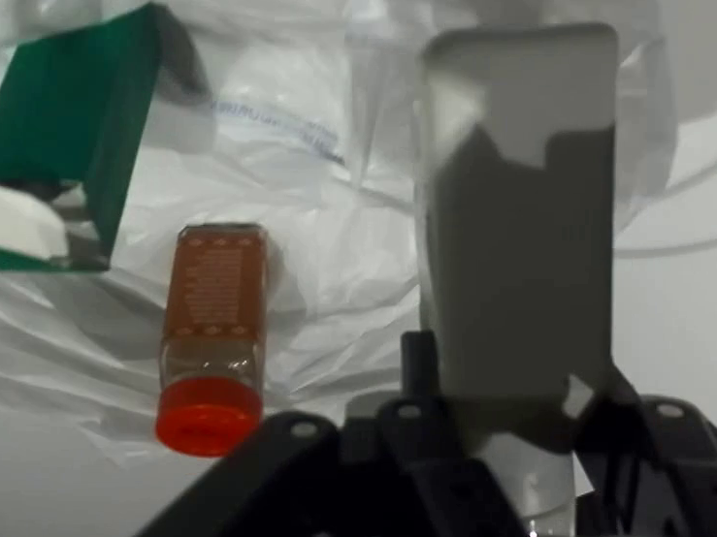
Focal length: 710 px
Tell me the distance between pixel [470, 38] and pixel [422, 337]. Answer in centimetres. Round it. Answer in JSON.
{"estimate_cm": 7}
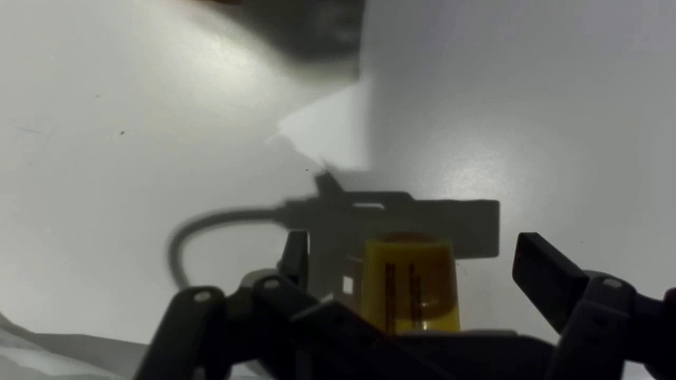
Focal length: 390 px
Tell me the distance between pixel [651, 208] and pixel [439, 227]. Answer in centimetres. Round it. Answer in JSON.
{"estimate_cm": 10}
